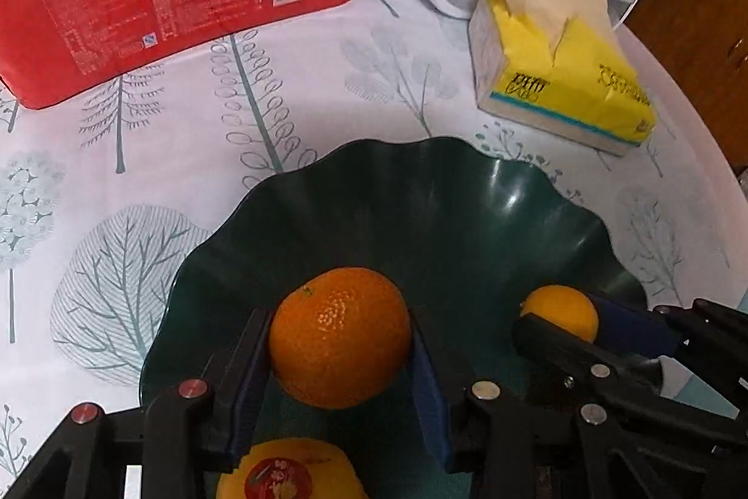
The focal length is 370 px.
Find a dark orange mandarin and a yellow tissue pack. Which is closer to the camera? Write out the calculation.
Dark orange mandarin: at (340, 332), depth ≈ 9.5 cm
Yellow tissue pack: at (552, 70), depth ≈ 18.1 cm
Compare the depths: 9.5 < 18.1
Answer: dark orange mandarin
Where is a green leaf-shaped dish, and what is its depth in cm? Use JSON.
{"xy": [468, 231], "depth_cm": 17.2}
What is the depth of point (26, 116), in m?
0.20
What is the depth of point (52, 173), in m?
0.18
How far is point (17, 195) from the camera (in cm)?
17.0
